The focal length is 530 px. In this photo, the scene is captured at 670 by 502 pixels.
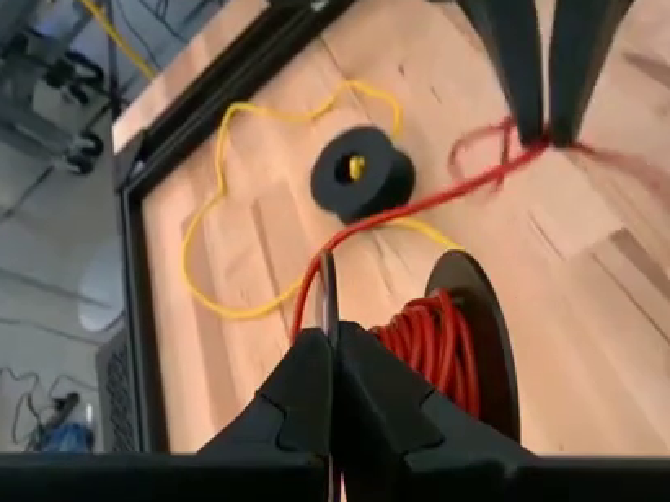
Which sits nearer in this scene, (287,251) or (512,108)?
(512,108)

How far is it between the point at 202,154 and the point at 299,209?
0.173m

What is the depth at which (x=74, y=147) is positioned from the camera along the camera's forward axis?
2391 mm

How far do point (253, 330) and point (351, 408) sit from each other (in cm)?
34.4

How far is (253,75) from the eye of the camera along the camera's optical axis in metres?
0.522

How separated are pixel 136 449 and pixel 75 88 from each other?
8.850 ft

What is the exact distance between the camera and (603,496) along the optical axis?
37 millimetres

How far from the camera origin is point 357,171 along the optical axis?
37.3 centimetres

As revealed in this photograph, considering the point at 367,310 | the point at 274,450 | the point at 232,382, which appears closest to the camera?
the point at 274,450

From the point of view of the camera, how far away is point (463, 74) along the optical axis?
1.267 feet

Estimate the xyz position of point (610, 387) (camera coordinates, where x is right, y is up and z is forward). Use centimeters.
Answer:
(13.2, -6.6, 26.6)

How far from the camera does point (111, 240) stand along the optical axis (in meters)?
2.079

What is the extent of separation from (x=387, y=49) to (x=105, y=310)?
69.74 inches

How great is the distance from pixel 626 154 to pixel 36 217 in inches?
114.29

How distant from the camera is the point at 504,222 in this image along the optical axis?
32.9 cm

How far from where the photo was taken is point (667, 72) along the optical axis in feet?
1.005

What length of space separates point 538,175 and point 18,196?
128.01 inches

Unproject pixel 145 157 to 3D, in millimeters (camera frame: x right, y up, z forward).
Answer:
(-218, 108, 591)

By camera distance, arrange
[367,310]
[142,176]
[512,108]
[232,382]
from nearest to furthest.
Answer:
1. [512,108]
2. [367,310]
3. [232,382]
4. [142,176]

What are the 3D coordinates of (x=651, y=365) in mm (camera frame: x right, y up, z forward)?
(147, -54, 260)

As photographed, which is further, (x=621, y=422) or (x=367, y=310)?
(x=367, y=310)

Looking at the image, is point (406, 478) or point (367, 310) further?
point (367, 310)

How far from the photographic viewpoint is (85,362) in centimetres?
187.1
